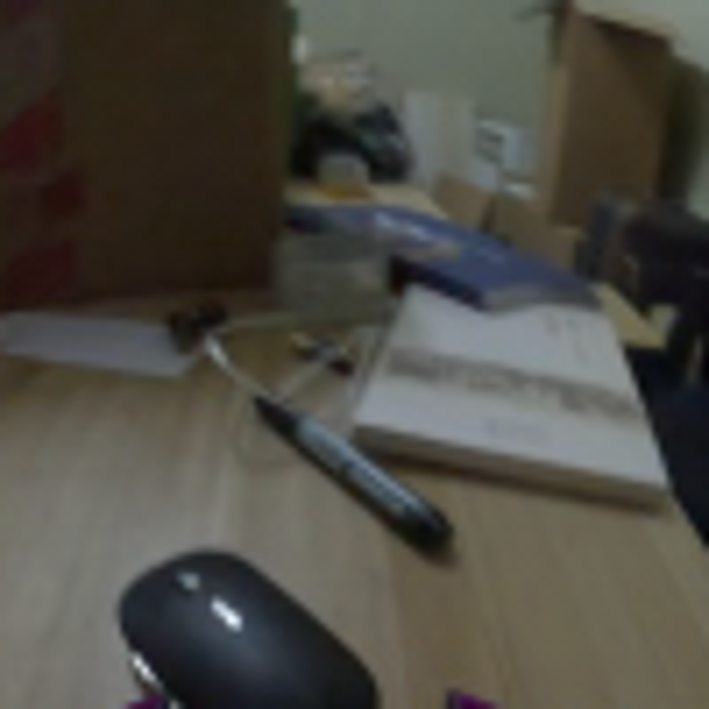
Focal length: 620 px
* **lens-to-spot at (x=223, y=492) distance:** 28.9 centimetres.
* **the spot at (x=67, y=159) depth from viewpoint:** 45.1 centimetres.
* **farther from camera (the spot at (x=194, y=24) vs the spot at (x=599, y=180)):** The spot at (x=599, y=180).
* **d(the spot at (x=223, y=492), the spot at (x=627, y=400)):** 25.3 centimetres.
